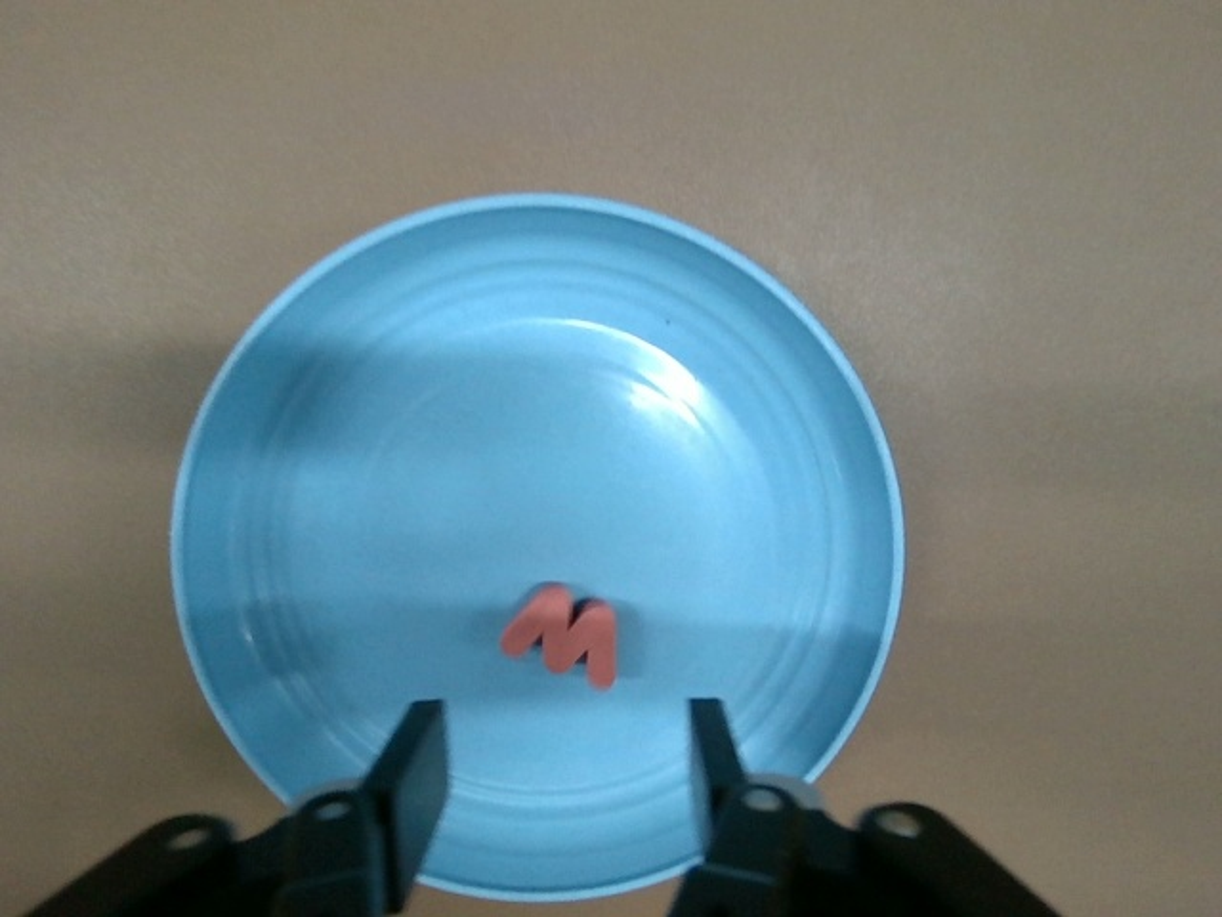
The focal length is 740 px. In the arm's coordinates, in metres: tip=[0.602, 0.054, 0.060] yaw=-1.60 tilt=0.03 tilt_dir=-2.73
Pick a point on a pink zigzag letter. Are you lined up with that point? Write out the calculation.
Pink zigzag letter: pixel (545, 621)
Going straight down, the gripper lands at: (573, 639)
Offset right in the picture ~ -0.009 m
Offset up in the picture ~ 0.005 m
Picture right, in the arm's axes = (cos(yaw), sin(yaw)) = (cos(-1.60), sin(-1.60)) = (-0.029, -1.000)
Picture up, in the arm's axes = (-sin(yaw), cos(yaw)) = (1.000, -0.029)
Move = offset right * picture right + offset up * picture up = -0.009 * (-0.029, -1.000) + 0.005 * (1.000, -0.029) = (0.005, 0.009) m
Target = tip + move = (0.602, 0.054) + (0.005, 0.009) = (0.607, 0.063) m
Distance to move = sqrt(0.005**2 + 0.009**2) = 0.010 m
Lined up (within 0.02 m)? 0.010 < 0.02, so yes
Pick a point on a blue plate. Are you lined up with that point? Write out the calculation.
Blue plate: pixel (516, 392)
Going straight down, the gripper lands at: (573, 639)
Offset right in the picture ~ -0.015 m
Offset up in the picture ~ 0.072 m
Picture right, in the arm's axes = (cos(yaw), sin(yaw)) = (cos(-1.60), sin(-1.60)) = (-0.029, -1.000)
Picture up, in the arm's axes = (-sin(yaw), cos(yaw)) = (1.000, -0.029)
Move = offset right * picture right + offset up * picture up = -0.015 * (-0.029, -1.000) + 0.072 * (1.000, -0.029) = (0.072, 0.013) m
Target = tip + move = (0.602, 0.054) + (0.072, 0.013) = (0.674, 0.067) m
Distance to move = sqrt(0.072**2 + 0.013**2) = 0.073 m
Lined up (within 0.02 m)? 0.073 >= 0.02, so no
